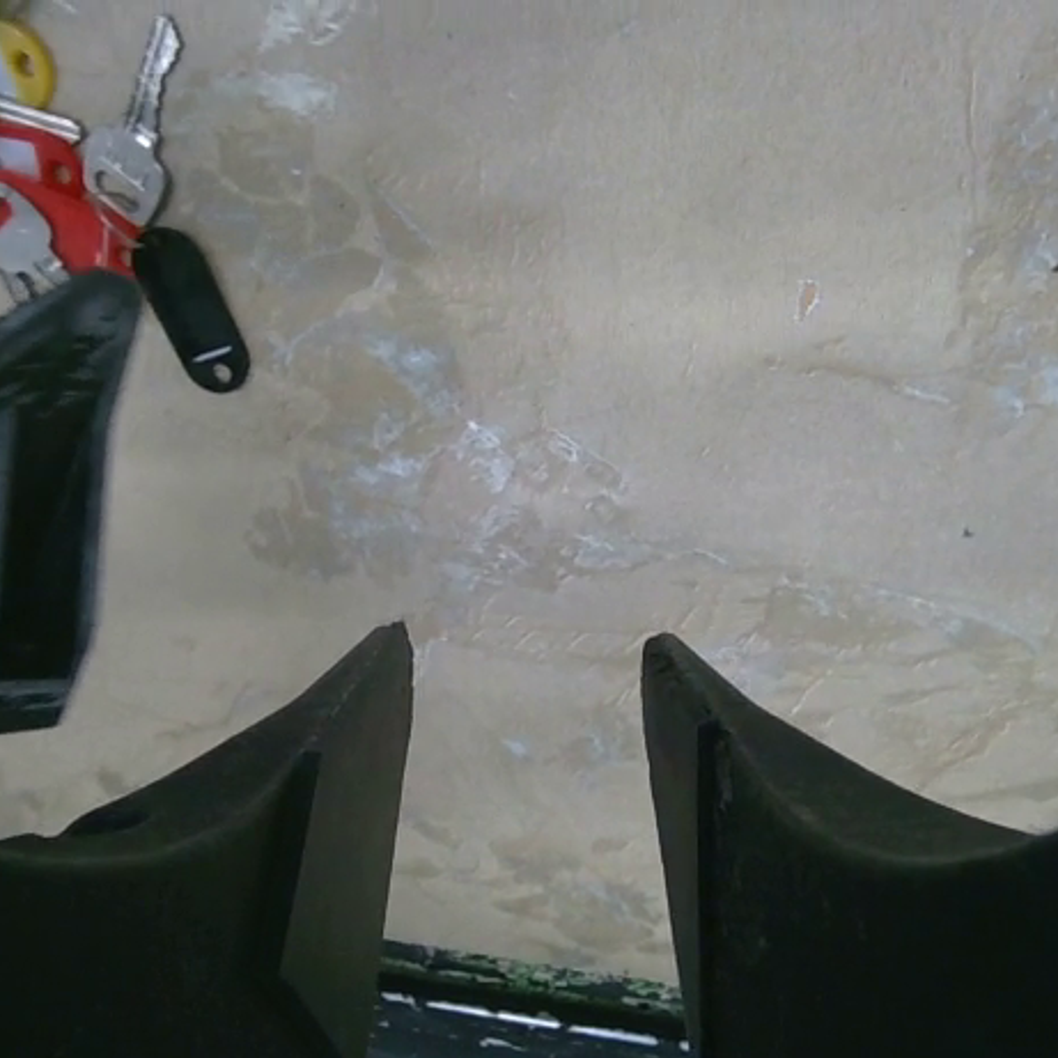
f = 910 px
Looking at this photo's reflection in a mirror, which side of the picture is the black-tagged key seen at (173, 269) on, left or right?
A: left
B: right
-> B: right
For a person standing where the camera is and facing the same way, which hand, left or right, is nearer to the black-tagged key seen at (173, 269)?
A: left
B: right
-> A: left
